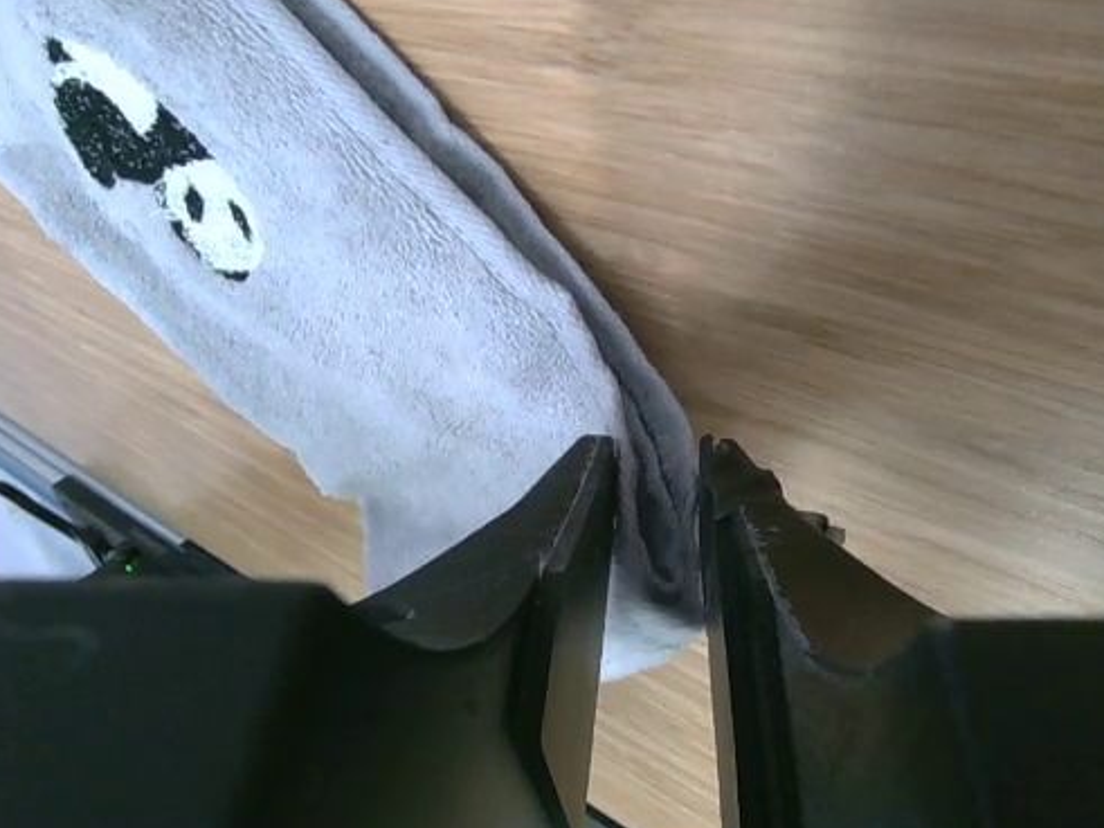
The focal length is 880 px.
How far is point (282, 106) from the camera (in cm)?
16.9
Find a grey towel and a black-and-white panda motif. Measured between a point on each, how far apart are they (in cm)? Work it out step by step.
Grey towel: at (194, 113), depth ≈ 18.3 cm
Black-and-white panda motif: at (122, 133), depth ≈ 20.3 cm
Offset in the image plane ≈ 2.8 cm
Depth offset = 20.3 − 18.3 = 2.0 cm
Straight-line distance = √(offset in the image plane² + depth offset²) = √(2.8² + 2.0²) = 3.4 cm
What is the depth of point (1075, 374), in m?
0.120
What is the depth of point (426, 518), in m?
0.222
